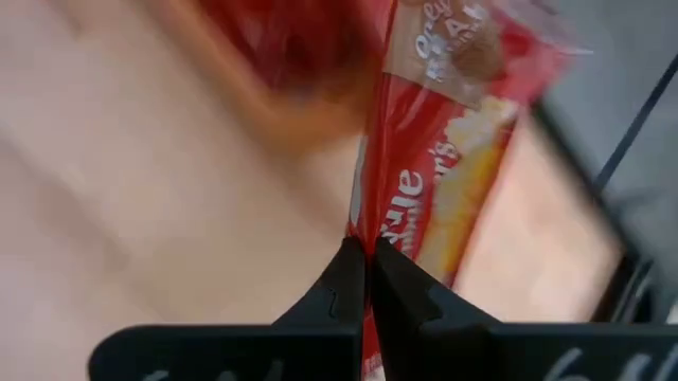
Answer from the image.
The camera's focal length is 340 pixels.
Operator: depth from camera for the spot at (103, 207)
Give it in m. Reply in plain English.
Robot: The spot at (103, 207) has a depth from the camera of 0.218 m.
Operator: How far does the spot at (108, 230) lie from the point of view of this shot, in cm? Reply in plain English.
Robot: The camera sees the spot at (108, 230) at a depth of 21.7 cm.
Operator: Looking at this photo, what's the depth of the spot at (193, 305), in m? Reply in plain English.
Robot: The spot at (193, 305) has a depth from the camera of 0.228 m.
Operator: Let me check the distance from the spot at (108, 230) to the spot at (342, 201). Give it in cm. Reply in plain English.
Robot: The vector from the spot at (108, 230) to the spot at (342, 201) has a length of 16.4 cm.
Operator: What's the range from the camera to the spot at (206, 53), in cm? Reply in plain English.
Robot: From the lens, the spot at (206, 53) is about 25.7 cm away.
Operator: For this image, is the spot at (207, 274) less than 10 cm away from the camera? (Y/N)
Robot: N
